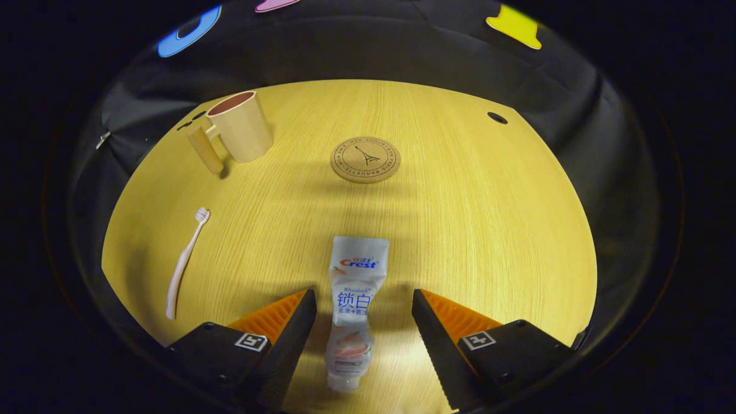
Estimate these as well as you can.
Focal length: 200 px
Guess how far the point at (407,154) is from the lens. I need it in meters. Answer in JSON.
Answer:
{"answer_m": 0.263}
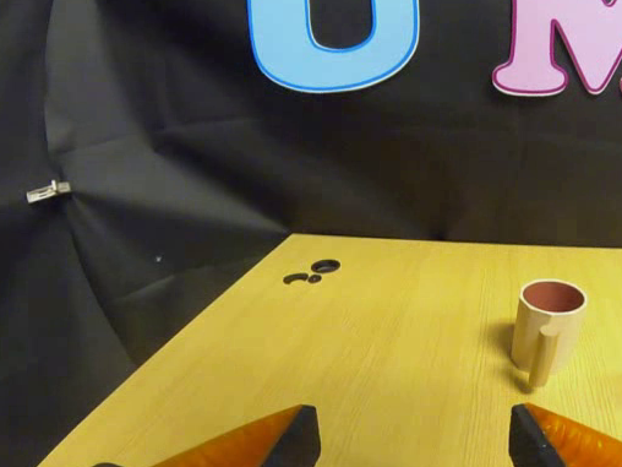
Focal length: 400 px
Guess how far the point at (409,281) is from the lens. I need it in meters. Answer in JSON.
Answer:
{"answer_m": 0.618}
